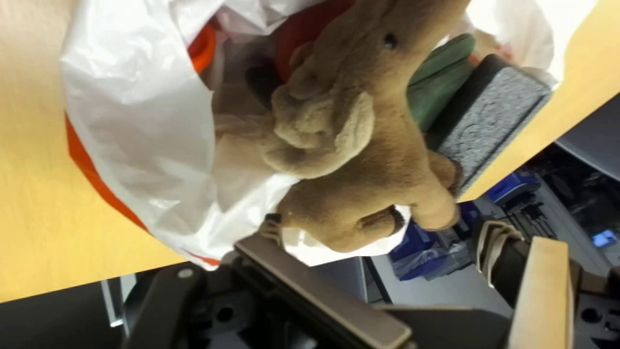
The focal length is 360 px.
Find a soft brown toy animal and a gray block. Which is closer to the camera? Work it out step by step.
Soft brown toy animal: pixel (387, 169), depth ≈ 19.8 cm
Gray block: pixel (488, 117), depth ≈ 25.4 cm
Depths: 19.8 < 25.4
Answer: soft brown toy animal
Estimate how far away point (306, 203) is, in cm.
22.7
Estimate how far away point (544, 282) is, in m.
0.098
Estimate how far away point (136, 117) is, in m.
0.153
